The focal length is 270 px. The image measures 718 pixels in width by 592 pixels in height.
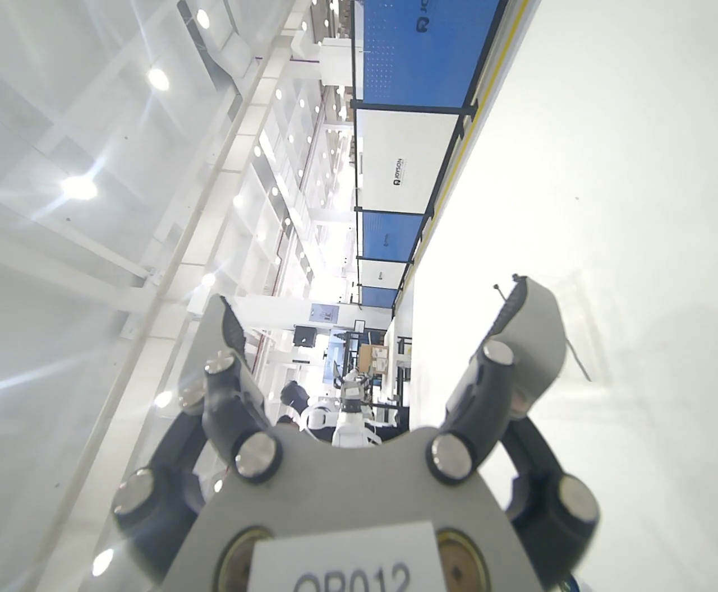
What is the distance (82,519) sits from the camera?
4.416 m

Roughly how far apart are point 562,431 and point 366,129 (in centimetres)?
281.5

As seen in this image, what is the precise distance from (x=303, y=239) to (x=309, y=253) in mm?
504

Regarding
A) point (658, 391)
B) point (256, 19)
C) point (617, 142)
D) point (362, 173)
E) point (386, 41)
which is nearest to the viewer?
point (658, 391)

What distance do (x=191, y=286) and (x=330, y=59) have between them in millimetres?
8188

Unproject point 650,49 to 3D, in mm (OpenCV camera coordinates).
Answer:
(196, -159, 171)

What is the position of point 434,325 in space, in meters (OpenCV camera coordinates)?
(0.192, 0.116, 0.677)

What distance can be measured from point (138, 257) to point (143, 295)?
96.3cm

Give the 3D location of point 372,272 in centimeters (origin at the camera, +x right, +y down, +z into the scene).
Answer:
(20.1, -20.3, 491.4)

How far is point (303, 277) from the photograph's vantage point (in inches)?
330.21

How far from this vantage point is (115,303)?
16.635 ft

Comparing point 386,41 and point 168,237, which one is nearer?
point 386,41

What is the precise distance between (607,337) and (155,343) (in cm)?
730.9

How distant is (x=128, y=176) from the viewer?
17.873 feet

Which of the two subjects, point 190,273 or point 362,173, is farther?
point 190,273

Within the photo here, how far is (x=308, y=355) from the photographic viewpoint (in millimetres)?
7040

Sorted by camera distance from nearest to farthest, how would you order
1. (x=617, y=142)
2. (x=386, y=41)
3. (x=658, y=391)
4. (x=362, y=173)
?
1. (x=658, y=391)
2. (x=617, y=142)
3. (x=386, y=41)
4. (x=362, y=173)

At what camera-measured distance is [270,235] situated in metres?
8.225

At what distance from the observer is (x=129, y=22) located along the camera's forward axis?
195.72 inches

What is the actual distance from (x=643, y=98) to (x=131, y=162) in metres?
7.917

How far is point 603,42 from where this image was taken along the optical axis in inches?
8.35

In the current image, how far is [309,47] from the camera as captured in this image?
8.303m

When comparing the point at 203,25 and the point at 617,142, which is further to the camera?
the point at 203,25
